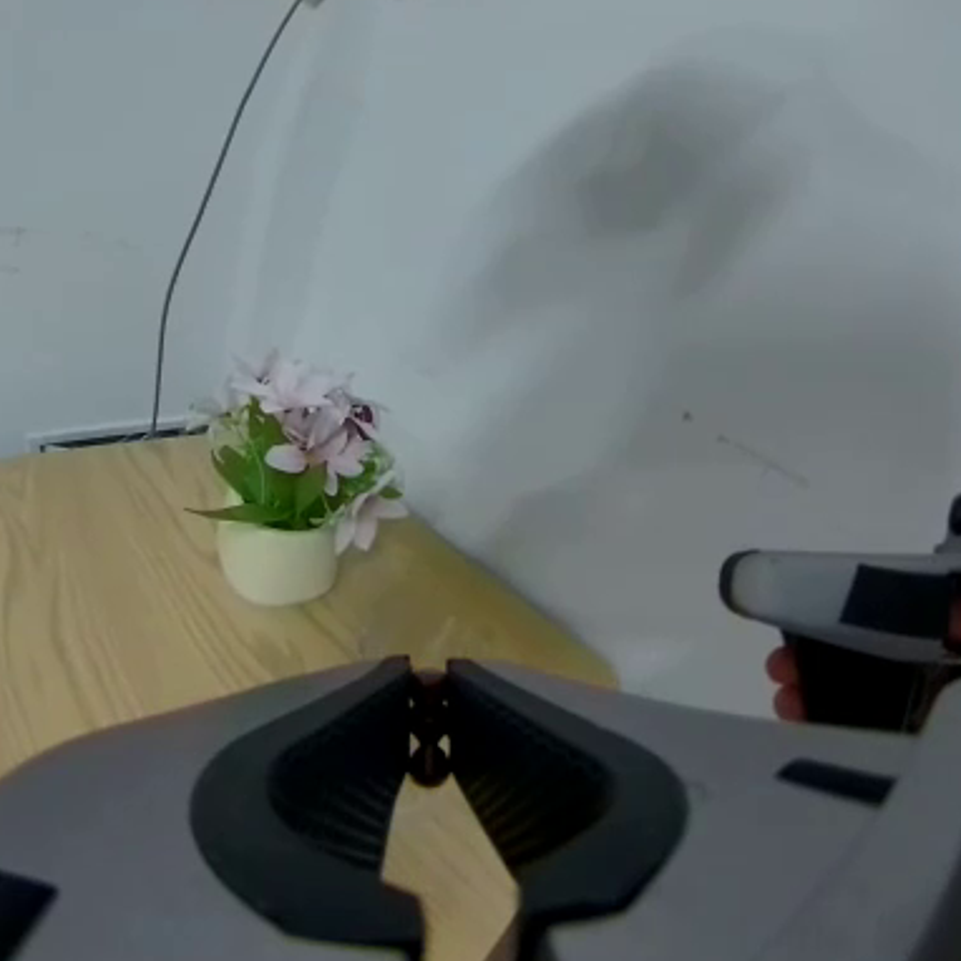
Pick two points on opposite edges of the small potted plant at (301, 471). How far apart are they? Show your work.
Actual size ≈ 15.0 cm
Endpoints: (206, 517), (376, 436)
Size in the image = √((376 − 206)² + (517 − 436)²) = 188 px
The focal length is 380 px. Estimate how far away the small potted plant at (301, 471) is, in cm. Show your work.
Distance from the camera = focal length × actual size ÷ size in the image = 380 × 15.0 ÷ 188 = 30.3 cm
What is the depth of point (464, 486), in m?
0.50
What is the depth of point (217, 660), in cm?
25.4
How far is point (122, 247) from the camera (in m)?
0.42
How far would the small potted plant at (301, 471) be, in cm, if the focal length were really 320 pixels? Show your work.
Distance from the camera = focal length × actual size ÷ size in the image = 320 × 15.0 ÷ 188 = 25.5 cm
